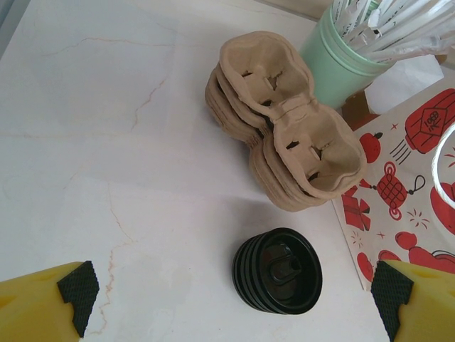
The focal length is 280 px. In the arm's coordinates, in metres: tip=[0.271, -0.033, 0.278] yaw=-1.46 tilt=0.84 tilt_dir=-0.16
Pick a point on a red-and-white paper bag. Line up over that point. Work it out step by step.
Red-and-white paper bag: pixel (419, 178)
Spot straight below the gripper: (169, 275)
Error right in the image ≈ 0.229 m
Error up in the image ≈ 0.089 m
Image right, in the arm's axes = (cos(yaw), sin(yaw)) = (cos(-1.46), sin(-1.46)) = (0.111, -0.994)
Image up, in the arm's axes = (-sin(yaw), cos(yaw)) = (0.994, 0.111)
Move = error right × image right + error up × image up = 0.229 × (0.111, -0.994) + 0.089 × (0.994, 0.111) = (0.114, -0.218) m
New position = tip + move = (0.271, -0.033) + (0.114, -0.218) = (0.385, -0.251) m
Distance to move = √(0.114² + (-0.218)²) = 0.246 m
Lined up before the move (within 0.02 m)? 0.246 ≥ 0.02, so no
